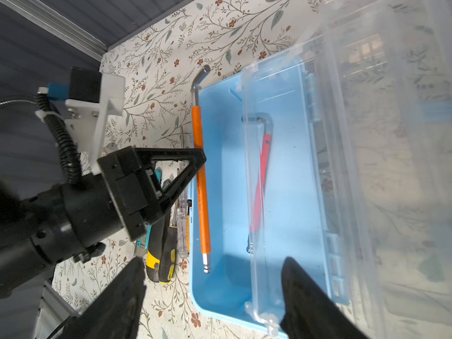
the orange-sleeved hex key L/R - Left
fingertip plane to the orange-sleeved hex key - 0.142 metres
